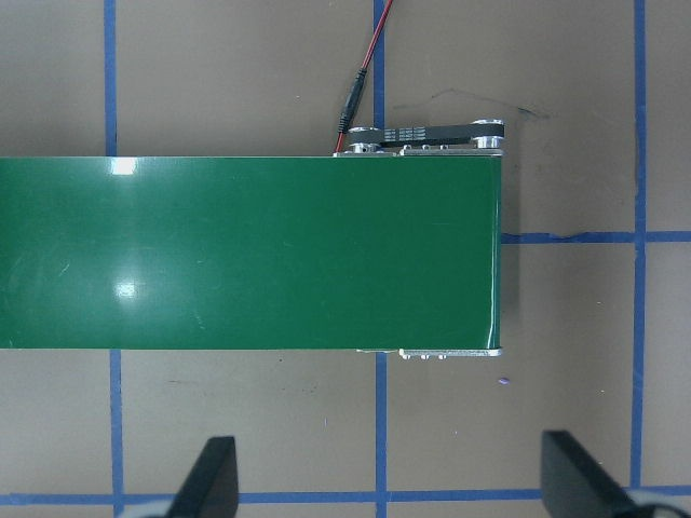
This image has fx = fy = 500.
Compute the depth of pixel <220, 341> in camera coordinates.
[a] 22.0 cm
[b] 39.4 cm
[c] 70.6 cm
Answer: [b]
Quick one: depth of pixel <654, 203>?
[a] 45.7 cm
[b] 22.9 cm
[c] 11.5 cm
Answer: [a]
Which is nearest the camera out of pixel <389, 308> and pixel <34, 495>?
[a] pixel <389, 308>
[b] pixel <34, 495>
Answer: [a]
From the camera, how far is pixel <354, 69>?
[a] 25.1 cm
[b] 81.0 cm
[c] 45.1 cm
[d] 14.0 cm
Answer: [c]
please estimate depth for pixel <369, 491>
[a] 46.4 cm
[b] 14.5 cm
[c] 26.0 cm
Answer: [a]
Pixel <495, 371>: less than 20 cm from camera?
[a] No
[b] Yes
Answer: [a]
